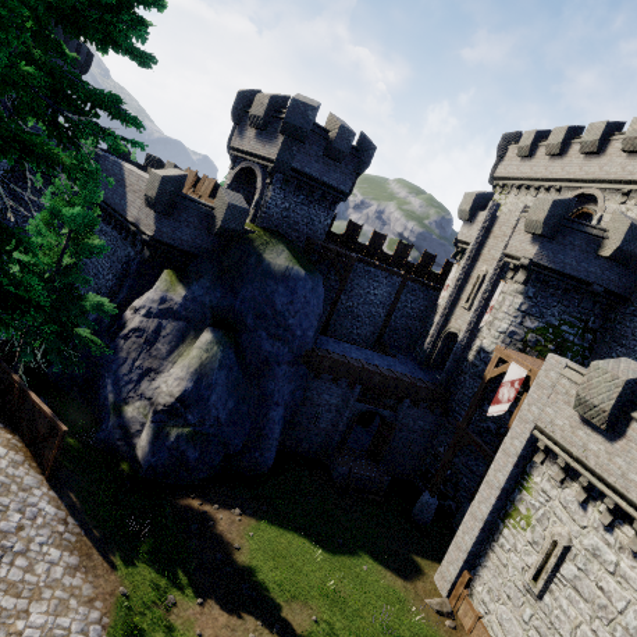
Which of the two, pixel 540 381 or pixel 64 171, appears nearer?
pixel 64 171

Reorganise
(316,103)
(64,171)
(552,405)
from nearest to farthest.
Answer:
(64,171), (552,405), (316,103)

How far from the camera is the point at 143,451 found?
18975 millimetres

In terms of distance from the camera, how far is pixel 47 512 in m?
14.3

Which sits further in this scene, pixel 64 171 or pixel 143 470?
pixel 143 470

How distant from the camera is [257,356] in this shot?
852 inches

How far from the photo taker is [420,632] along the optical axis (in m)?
16.9

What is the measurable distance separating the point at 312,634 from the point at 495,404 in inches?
459

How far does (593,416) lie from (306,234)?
55.5 ft

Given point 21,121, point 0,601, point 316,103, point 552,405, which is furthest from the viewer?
point 316,103

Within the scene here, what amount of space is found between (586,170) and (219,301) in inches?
901

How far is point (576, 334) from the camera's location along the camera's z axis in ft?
74.3

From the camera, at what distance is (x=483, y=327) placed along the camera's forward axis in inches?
997

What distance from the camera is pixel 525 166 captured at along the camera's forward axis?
31.6m

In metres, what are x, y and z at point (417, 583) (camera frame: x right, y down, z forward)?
(4.08, 10.83, 19.23)

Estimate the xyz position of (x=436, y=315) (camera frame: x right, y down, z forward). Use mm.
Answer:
(7878, -334, 30049)

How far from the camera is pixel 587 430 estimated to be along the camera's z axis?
15176mm

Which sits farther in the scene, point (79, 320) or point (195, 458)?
point (195, 458)

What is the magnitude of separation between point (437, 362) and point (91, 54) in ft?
116

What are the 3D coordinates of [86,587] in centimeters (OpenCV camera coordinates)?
(-661, 762, 1319)

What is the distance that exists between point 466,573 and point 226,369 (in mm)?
12819

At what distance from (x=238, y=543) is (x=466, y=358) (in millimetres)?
15610

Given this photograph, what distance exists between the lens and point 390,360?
27.4 m
